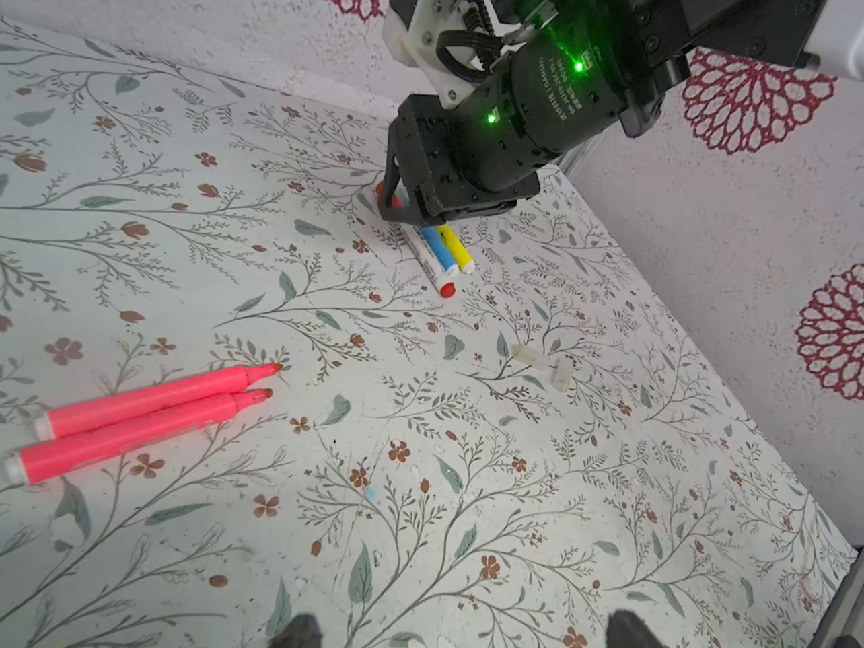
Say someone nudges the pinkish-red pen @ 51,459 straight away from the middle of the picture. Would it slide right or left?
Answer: Left
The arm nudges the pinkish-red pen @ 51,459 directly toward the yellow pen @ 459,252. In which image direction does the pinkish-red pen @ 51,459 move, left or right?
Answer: Right
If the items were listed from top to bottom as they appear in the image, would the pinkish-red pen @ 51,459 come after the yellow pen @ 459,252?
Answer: Yes
